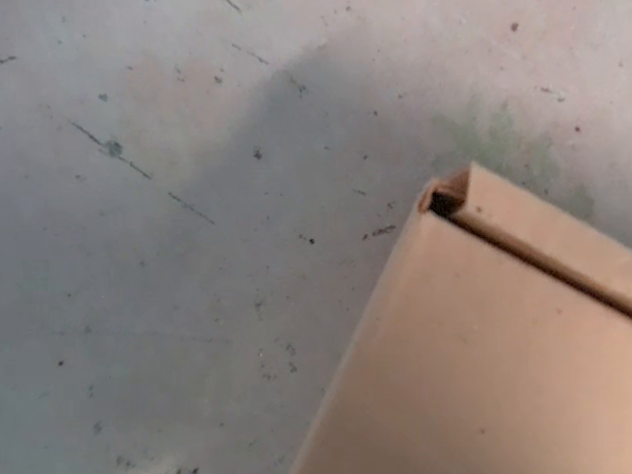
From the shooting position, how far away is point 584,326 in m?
0.082

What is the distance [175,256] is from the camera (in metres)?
0.127

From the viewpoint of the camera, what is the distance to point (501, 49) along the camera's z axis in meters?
0.119

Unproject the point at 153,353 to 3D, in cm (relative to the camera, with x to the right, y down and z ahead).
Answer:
(-3.0, 2.1, 12.9)

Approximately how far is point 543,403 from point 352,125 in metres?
0.061

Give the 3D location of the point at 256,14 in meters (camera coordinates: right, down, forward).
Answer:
(-0.010, -0.037, 0.122)

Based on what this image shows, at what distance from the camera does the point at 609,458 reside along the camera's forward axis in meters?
0.083

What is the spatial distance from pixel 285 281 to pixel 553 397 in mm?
58

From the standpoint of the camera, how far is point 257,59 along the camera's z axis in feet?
0.403

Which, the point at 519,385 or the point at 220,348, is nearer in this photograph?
the point at 519,385

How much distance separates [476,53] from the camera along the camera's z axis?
0.119 m

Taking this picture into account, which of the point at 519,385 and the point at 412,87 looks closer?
the point at 519,385

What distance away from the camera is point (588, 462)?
0.083 metres

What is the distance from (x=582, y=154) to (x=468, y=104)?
24mm

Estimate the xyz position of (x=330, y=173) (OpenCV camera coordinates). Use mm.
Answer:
(3, -11, 123)

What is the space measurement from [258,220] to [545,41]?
0.062 m

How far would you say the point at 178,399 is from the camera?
0.424 ft

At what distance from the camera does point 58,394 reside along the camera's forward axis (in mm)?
131

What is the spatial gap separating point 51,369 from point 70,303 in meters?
0.012

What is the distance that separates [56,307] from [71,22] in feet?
0.159
